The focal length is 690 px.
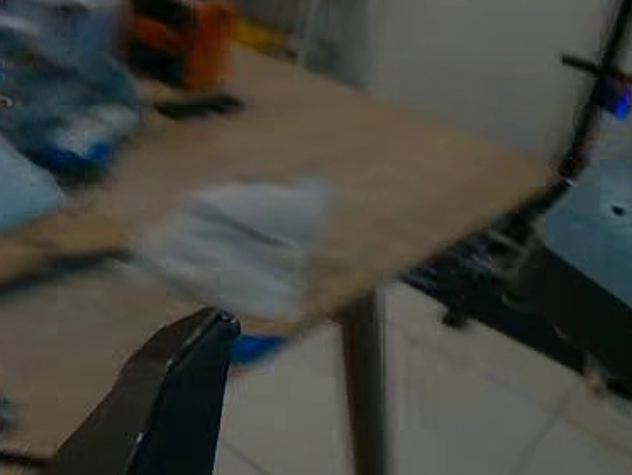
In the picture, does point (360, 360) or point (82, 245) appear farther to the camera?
point (360, 360)

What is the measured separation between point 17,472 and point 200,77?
436mm

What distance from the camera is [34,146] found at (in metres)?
0.40

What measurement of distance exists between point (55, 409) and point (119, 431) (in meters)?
0.19

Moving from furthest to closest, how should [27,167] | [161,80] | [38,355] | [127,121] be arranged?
[161,80], [127,121], [27,167], [38,355]

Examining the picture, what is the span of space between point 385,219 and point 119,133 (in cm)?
17.5

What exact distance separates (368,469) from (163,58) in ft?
1.41

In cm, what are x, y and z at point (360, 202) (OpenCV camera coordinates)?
(2.9, -2.3, 44.6)

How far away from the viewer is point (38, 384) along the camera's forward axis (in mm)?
261

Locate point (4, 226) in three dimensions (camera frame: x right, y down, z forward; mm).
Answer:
(-141, -5, 333)

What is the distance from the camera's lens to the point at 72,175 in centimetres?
40.2

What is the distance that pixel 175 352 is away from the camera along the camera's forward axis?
91mm

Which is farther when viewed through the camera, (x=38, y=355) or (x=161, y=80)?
(x=161, y=80)

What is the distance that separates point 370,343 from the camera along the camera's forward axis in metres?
0.62

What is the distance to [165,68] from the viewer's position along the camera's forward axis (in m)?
0.62

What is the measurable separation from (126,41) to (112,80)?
17.0 centimetres

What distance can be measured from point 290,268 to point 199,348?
253 millimetres

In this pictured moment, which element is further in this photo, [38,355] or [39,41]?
[39,41]

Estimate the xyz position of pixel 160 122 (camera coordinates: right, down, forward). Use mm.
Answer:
(-108, -81, 503)

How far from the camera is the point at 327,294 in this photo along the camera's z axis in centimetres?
34.7

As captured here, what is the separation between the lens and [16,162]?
355mm

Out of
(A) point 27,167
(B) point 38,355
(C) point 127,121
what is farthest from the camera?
(C) point 127,121

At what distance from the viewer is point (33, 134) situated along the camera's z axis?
40.8 centimetres
